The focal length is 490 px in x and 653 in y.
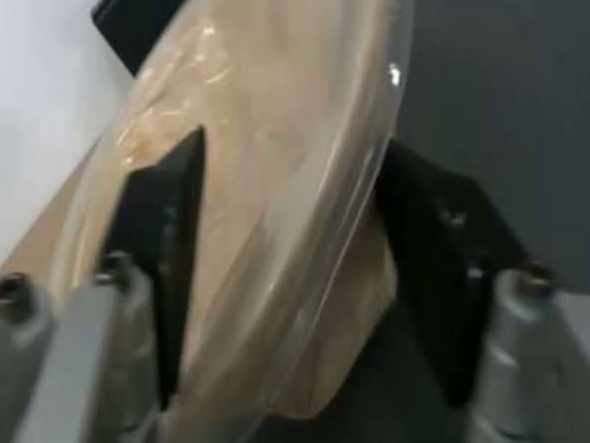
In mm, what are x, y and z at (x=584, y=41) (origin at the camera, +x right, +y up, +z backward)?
(94, 44, -165)

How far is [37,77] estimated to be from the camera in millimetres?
557

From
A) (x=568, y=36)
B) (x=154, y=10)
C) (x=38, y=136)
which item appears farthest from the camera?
(x=38, y=136)

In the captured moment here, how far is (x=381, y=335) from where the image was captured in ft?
0.51

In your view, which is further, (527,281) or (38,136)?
(38,136)

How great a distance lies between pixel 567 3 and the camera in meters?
0.18

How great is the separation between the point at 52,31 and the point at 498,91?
54.2 centimetres

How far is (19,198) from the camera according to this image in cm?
57.7

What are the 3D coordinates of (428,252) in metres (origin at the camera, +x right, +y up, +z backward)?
(0.028, -0.005, -0.106)

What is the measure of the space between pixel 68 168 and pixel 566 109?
575 mm

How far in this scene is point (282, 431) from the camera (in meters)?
0.16

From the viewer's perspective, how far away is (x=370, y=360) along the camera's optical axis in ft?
0.51

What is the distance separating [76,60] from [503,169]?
1.803 ft

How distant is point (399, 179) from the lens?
12.0cm

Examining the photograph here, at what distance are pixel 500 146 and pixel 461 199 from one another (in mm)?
70

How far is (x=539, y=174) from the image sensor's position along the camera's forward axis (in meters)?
0.15
